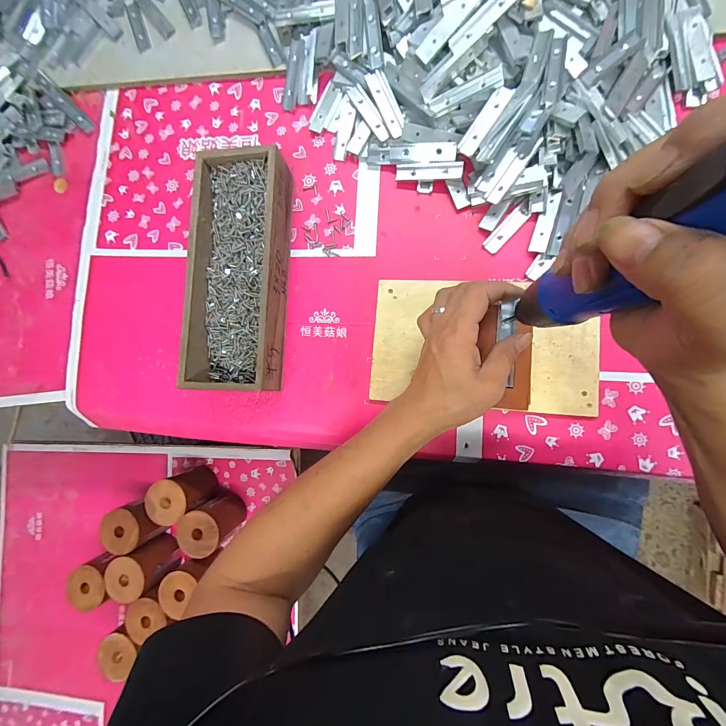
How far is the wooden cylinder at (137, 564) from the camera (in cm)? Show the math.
Endpoints: (105, 589), (178, 552)
Real size ≈ 15.7 cm
Apparent size = √((178 − 105)² + (589 − 552)²) = 82 px
Focal length ≈ 330 px
Depth = focal length × real size / apparent size = 330 × 15.7 / 82 = 63.2 cm
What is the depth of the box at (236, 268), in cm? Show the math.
Endpoints: (247, 147), (228, 390)
Real size ≈ 29.4 cm
Apparent size = √((247 − 228)² + (390 − 147)²) = 244 px
Depth = focal length × real size / apparent size = 330 × 29.4 / 244 = 39.8 cm
